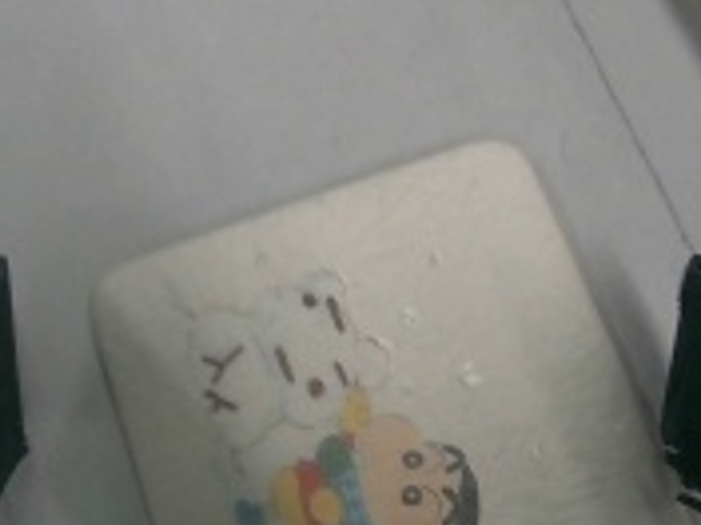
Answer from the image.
The distance from the camera to the point at (567, 371) is eleven centimetres.
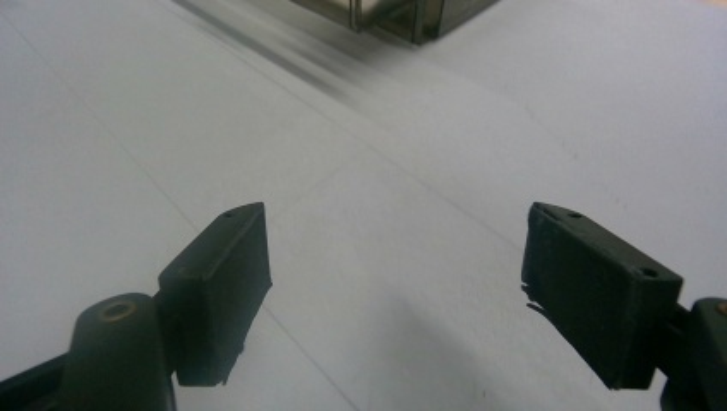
The distance from the camera to the point at (331, 89) is twenty-two centimetres.
